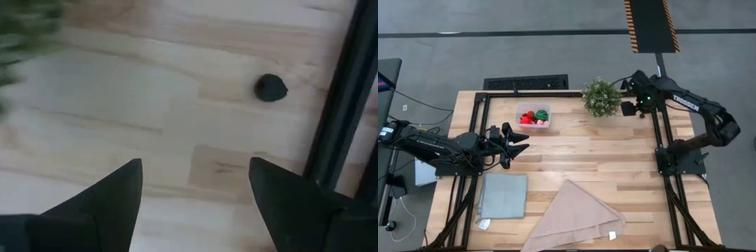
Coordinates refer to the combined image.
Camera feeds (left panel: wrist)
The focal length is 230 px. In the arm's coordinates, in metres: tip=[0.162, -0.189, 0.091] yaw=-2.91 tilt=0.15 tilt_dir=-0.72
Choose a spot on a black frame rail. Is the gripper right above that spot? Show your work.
Black frame rail: at (348, 105)
Spot straight below the gripper: (197, 122)
Gap right in the picture ≈ 0.121 m
Gap up in the picture ≈ 0.020 m
Picture right, in the arm's axes = (cos(yaw), sin(yaw)) = (cos(-2.91), sin(-2.91)) = (-0.973, -0.230)
Picture up, in the arm's axes = (-sin(yaw), cos(yaw)) = (0.230, -0.973)
Move = gap right × picture right + gap up × picture up = 0.121 × (-0.973, -0.230) + 0.020 × (0.230, -0.973) = (-0.113, -0.047) m
New position = tip + move = (0.162, -0.189) + (-0.113, -0.047) = (0.049, -0.236) m
Length of the move = √((-0.113)² + (-0.047)²) = 0.122 m
Lined up (within 0.02 m)? 0.122 ≥ 0.02, so no
